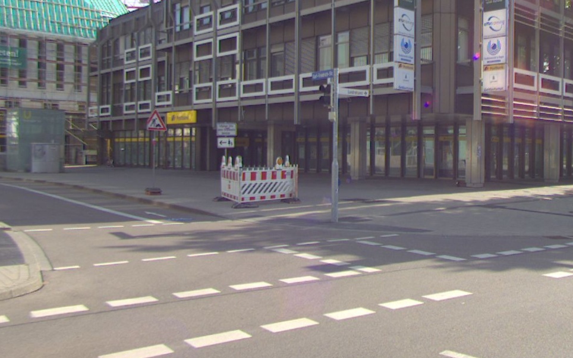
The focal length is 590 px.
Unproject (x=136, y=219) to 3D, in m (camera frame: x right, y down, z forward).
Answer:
(-3.59, 0.94, 15.12)

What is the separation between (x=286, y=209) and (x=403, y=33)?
9.29 meters

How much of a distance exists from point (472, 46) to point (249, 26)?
1298 cm

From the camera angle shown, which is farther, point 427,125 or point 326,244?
point 427,125

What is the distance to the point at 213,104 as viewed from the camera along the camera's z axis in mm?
34504

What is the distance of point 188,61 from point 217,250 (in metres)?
30.6

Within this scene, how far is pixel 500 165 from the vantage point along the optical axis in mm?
31435

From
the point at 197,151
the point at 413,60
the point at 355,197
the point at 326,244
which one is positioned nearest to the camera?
the point at 326,244

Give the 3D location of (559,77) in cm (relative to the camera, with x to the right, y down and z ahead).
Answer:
(1319, -468, 2687)

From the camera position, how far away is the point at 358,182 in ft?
91.9

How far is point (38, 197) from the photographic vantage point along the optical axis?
21.3 meters

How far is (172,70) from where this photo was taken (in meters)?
38.4

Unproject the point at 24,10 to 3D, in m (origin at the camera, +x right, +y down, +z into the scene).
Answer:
(-26.28, -16.57, 63.67)

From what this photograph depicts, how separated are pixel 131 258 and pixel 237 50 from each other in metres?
24.6

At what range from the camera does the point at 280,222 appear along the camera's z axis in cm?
1450

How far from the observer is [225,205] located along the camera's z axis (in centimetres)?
1781

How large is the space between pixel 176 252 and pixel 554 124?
84.8 ft

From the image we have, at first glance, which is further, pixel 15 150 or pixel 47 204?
pixel 15 150

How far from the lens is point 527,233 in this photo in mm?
12211

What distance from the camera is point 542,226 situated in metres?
13.2

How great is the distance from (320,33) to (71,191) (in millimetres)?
13260

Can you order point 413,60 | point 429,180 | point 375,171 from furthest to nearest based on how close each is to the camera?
point 375,171 > point 429,180 > point 413,60

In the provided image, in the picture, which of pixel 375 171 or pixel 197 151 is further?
pixel 197 151
